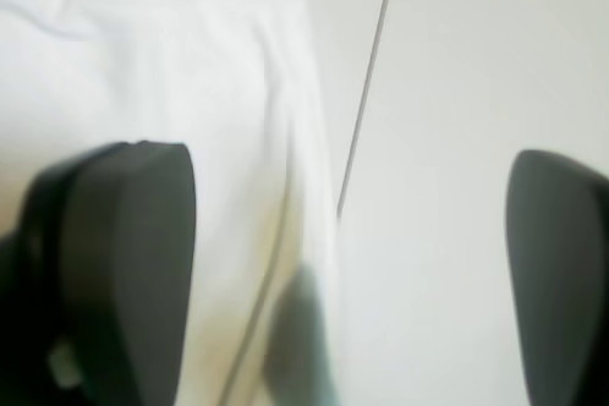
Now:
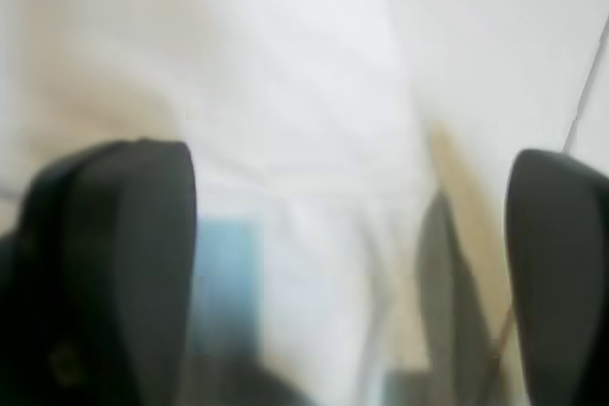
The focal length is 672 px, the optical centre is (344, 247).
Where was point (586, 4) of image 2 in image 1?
out of view
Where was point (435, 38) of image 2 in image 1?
out of view
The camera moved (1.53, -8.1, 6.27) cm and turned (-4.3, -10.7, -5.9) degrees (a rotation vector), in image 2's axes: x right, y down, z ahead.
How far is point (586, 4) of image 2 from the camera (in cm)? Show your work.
In image 1: out of view, so can't triangulate
Depth ~ 15.4 cm
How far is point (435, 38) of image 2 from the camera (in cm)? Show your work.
In image 1: out of view, so can't triangulate
Depth ~ 14.8 cm
